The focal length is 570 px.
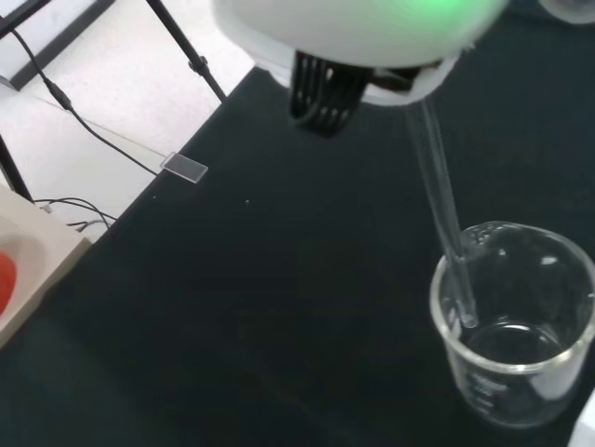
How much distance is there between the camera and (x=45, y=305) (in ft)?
1.458

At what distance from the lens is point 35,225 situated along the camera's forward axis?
503 mm

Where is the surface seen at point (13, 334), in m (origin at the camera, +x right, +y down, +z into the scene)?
(-0.222, 0.086, 0.444)

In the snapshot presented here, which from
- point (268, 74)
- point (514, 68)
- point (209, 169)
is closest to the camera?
point (514, 68)

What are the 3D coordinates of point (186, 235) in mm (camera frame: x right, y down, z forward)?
(-89, 9, 443)

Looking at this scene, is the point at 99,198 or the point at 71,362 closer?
the point at 71,362

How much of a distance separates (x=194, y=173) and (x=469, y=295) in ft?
0.896

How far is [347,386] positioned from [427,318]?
0.063m

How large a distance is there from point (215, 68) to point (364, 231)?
1.452m

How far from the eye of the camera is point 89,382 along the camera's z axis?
0.393 m

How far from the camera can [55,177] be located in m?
1.713

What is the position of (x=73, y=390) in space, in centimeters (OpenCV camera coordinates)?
(-15.5, 11.4, 39.4)

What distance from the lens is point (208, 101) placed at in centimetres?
169.5

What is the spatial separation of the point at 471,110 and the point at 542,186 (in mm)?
86

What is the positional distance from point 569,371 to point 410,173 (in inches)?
7.90

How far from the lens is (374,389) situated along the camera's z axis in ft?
1.091

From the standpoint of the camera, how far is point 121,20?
209.1cm

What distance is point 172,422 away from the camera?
35.9 cm

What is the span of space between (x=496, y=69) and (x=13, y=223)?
1.417 feet

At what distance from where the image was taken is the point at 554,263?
0.835 feet

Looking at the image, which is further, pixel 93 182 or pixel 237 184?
pixel 93 182

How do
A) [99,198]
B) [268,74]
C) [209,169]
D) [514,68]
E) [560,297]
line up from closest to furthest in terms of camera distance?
[560,297], [514,68], [209,169], [268,74], [99,198]

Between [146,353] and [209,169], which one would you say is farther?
[209,169]
